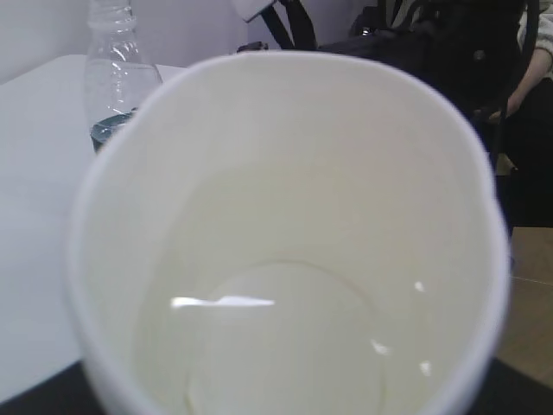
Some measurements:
(1) What's the 3D distance the seated person at <537, 67> to point <162, 37>?
Solution: 881mm
(2) What's the 3D distance point <20, 223> to point <525, 303>?
Solution: 1386mm
(3) Compute the depth of the seated person at <537, 67> in camera coordinates.
Solution: 1015mm
(4) what is distance of point <24, 167> to the camera
Solution: 432mm
